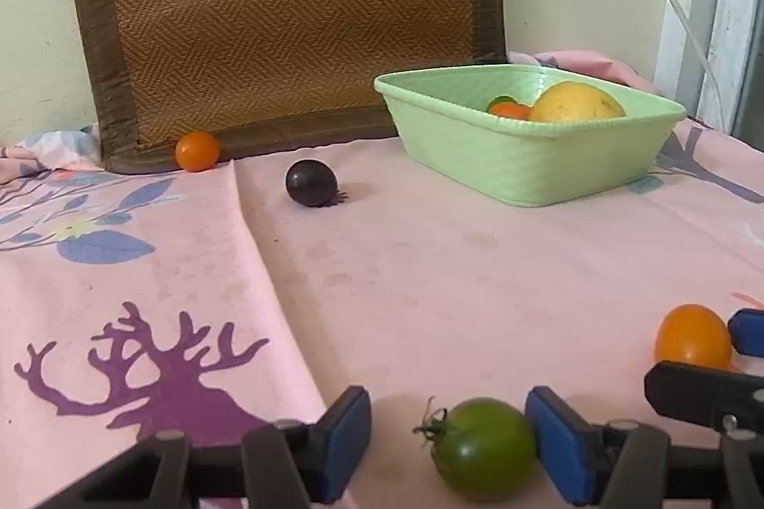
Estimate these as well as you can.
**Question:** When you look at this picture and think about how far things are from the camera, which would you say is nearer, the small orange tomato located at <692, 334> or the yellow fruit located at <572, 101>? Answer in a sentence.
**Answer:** Between the small orange tomato located at <692, 334> and the yellow fruit located at <572, 101>, the one that comes first in depth is the small orange tomato.

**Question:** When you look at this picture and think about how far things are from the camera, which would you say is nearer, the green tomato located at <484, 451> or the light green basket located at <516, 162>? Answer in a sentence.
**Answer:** Between the green tomato located at <484, 451> and the light green basket located at <516, 162>, the one that comes first in depth is the green tomato.

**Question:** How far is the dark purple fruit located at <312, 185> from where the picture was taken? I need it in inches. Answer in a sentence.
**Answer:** The distance between the lens and the dark purple fruit located at <312, 185> is 11.1 in.

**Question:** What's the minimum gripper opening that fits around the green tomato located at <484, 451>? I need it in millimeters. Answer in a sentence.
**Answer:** Width-wise, the green tomato located at <484, 451> comes in at 27 mm.

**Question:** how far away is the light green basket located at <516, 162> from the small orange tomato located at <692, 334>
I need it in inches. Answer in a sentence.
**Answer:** The real-world distance between the small orange tomato located at <692, 334> and the light green basket located at <516, 162> is approximately 5.6 in.

